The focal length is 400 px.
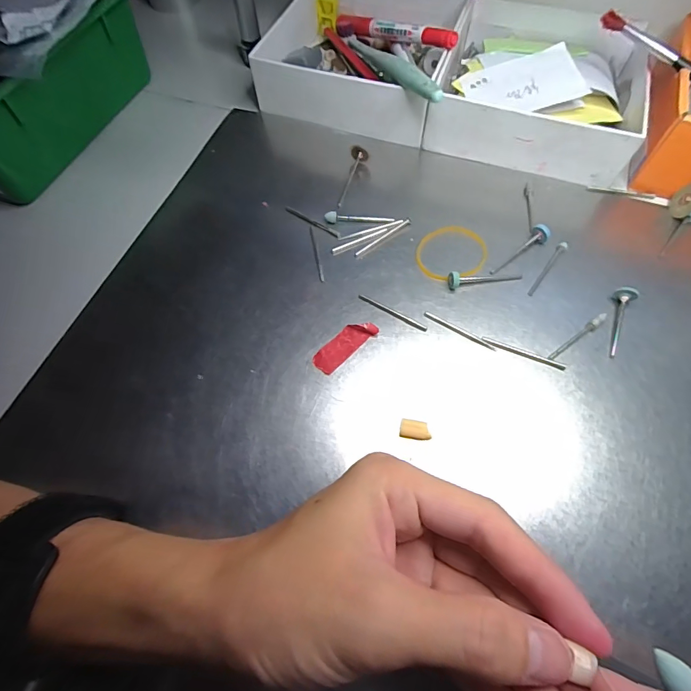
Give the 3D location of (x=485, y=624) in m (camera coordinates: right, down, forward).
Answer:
(0.037, 0.073, 0.104)

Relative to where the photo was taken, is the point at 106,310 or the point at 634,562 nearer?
the point at 634,562

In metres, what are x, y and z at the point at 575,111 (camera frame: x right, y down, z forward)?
(0.159, -0.162, 0.276)

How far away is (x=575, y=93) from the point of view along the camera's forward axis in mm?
265

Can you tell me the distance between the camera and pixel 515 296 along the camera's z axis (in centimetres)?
23.0

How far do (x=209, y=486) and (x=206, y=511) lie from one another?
0.037 feet

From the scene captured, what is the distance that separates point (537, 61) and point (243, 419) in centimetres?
31.1

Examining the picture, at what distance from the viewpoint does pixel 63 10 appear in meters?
0.256

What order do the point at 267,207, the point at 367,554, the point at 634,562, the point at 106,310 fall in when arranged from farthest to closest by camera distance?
the point at 267,207, the point at 106,310, the point at 634,562, the point at 367,554

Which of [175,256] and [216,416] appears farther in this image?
[175,256]

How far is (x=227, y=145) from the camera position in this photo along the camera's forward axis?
0.992 ft

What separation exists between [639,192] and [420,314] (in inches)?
7.17

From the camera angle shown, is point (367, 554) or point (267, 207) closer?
point (367, 554)

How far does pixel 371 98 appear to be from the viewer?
272 millimetres

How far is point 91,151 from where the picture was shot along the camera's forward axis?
0.307m

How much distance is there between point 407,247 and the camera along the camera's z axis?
24.7 cm

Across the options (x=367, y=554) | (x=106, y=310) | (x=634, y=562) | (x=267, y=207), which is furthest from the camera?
(x=267, y=207)

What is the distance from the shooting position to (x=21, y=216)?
0.911ft

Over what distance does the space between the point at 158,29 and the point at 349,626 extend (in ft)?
1.684

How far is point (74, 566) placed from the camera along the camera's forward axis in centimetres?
13.0

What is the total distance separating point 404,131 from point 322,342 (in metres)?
0.172

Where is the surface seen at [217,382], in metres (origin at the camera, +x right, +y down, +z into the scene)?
(-0.068, 0.020, 0.212)

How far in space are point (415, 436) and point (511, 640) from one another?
0.309ft
